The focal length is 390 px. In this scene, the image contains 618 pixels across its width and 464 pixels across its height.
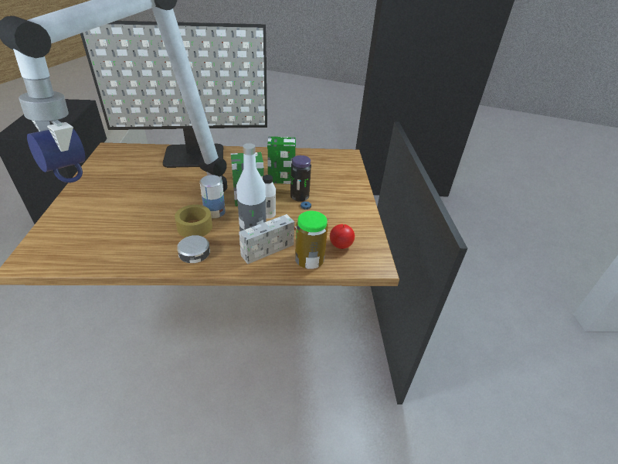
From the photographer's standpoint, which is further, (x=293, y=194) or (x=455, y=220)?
(x=455, y=220)

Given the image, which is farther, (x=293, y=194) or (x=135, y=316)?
(x=135, y=316)

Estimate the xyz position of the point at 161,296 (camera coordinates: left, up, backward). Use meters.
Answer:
(0.693, -0.304, -1.826)

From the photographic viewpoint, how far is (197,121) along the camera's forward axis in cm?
113.2

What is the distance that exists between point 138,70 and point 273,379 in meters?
1.22

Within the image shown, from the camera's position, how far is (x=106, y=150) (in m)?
1.50

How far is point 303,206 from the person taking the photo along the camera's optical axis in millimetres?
1274

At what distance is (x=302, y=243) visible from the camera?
1.00 metres

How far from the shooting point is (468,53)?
2.04 metres

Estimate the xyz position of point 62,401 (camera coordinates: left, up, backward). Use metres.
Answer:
(0.901, -0.621, -1.421)

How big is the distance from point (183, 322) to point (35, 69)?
1.21m

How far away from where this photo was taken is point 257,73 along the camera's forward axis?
52.91 inches

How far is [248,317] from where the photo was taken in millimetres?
1759

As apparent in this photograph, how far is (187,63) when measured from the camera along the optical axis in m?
1.02

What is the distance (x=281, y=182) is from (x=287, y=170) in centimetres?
5.2

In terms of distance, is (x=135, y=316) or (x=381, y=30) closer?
(x=135, y=316)

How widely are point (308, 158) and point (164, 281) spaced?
570 millimetres
